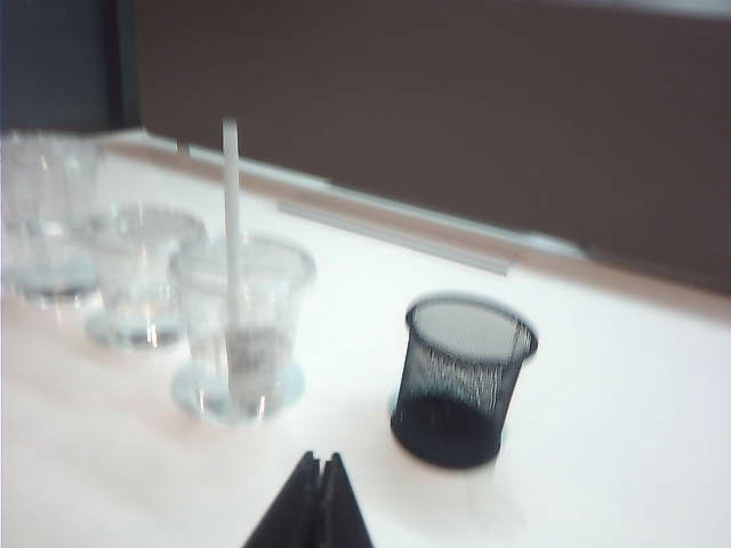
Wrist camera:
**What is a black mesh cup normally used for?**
It is normally used to hold pens, pencils and other small desk items.

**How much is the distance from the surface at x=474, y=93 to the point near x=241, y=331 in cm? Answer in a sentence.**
The estimated distance from the point near x=241, y=331 to the surface at x=474, y=93 is 56.6 cm.

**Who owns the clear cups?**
The photo can't show who owns them, so I can't tell.

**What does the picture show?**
A blurry view of a white table with several clear cups in a row, one with a white stick standing in it, and a black mesh holder to their right, with the dark tip of a gripper at the bottom edge.

